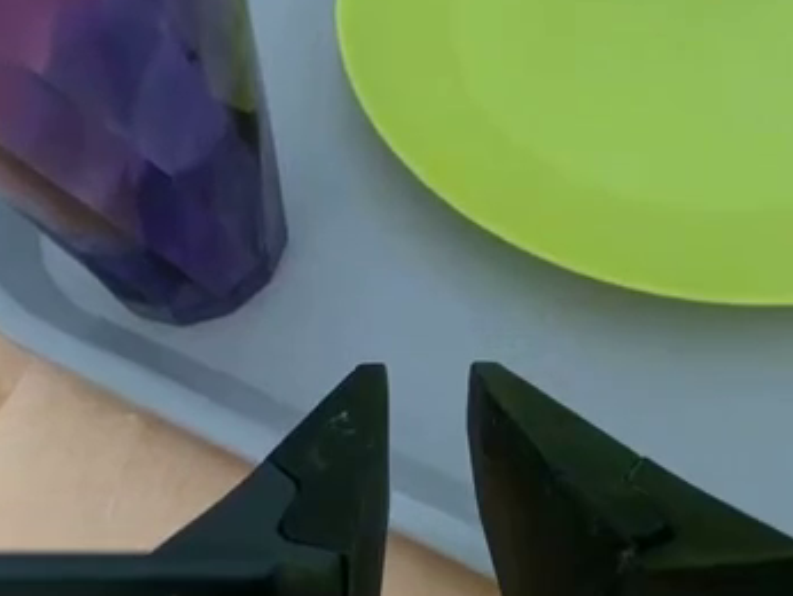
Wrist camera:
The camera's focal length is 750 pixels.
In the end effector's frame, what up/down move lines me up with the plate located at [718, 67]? up: 36 mm
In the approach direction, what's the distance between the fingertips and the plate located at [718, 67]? approximately 167 mm
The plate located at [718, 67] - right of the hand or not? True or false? true
